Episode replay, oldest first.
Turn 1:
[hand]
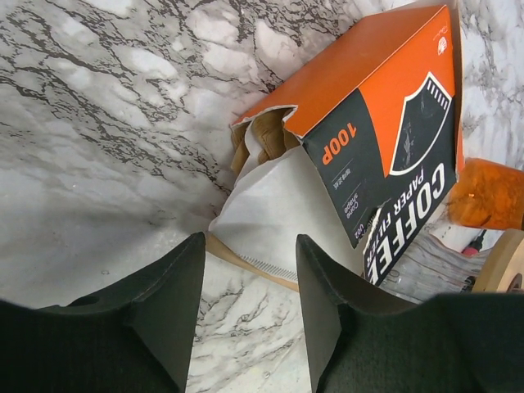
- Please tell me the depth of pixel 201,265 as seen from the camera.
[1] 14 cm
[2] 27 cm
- [1]
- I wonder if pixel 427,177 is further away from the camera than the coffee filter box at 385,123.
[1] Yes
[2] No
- [1]
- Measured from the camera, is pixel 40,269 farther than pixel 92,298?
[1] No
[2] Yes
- [2]
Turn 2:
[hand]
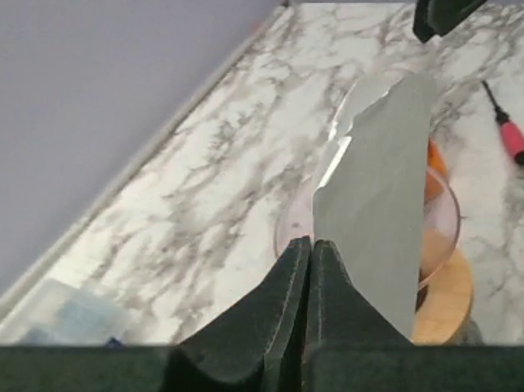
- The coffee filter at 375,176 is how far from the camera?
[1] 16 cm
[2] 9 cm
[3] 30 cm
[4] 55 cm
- [1]
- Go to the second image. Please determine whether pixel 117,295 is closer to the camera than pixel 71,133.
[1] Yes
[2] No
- [1]
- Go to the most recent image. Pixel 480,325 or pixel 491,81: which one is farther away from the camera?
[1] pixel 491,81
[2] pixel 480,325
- [1]
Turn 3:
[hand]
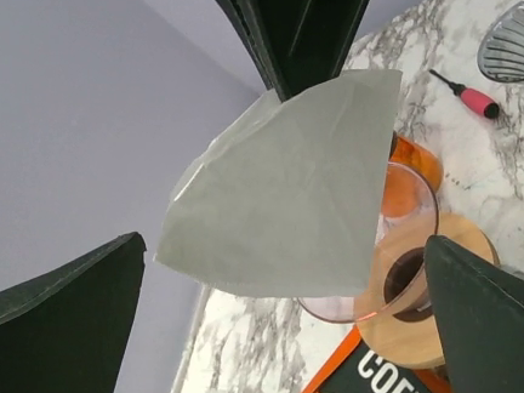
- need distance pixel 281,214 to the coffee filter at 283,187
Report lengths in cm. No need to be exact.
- 1 cm
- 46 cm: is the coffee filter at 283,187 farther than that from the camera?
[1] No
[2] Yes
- [1]
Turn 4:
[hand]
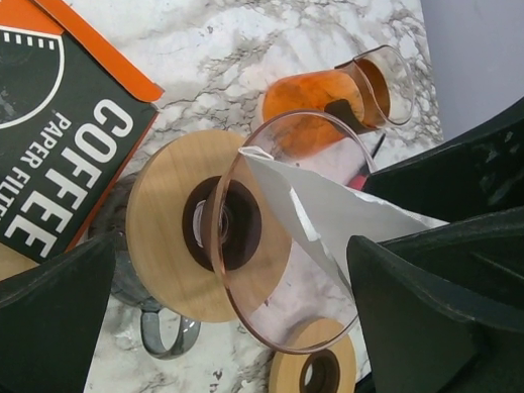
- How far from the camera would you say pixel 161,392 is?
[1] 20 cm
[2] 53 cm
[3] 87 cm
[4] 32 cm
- [4]
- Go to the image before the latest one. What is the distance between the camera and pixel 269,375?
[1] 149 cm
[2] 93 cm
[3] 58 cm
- [3]
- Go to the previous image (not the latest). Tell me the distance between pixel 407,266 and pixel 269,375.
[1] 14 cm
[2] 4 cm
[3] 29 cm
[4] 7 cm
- [3]
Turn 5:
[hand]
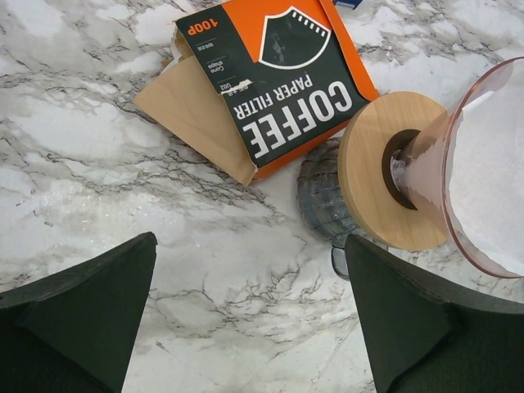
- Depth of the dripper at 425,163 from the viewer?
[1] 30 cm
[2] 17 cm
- [2]
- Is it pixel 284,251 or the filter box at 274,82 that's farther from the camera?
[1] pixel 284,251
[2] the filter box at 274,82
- [1]
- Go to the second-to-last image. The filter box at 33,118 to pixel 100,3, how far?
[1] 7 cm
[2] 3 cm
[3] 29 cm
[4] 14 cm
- [4]
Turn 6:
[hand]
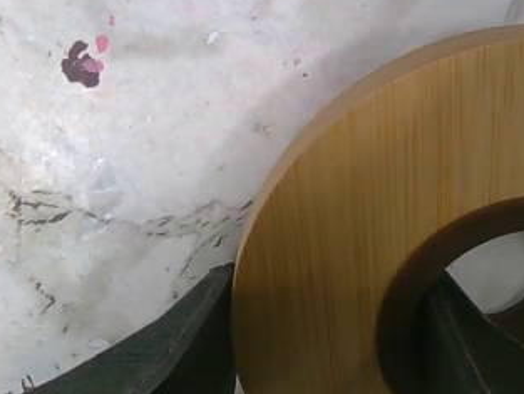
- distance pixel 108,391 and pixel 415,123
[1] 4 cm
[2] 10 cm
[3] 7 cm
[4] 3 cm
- [3]
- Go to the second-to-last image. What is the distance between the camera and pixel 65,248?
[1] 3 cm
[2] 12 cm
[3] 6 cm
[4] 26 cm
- [4]
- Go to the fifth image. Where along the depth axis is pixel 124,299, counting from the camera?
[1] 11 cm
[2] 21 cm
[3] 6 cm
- [1]
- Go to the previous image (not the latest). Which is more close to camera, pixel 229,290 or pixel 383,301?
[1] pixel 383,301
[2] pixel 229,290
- [1]
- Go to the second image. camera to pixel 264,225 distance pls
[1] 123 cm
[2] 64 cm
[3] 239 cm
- [2]
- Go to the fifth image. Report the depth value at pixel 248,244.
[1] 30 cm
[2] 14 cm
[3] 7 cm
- [1]
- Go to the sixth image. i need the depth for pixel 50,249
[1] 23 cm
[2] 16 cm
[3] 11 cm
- [2]
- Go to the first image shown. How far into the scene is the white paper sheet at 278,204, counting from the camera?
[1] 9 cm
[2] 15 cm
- [2]
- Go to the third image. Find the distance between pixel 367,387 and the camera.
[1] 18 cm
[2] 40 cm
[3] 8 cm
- [2]
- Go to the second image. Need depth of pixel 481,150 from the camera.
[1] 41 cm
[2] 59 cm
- [2]
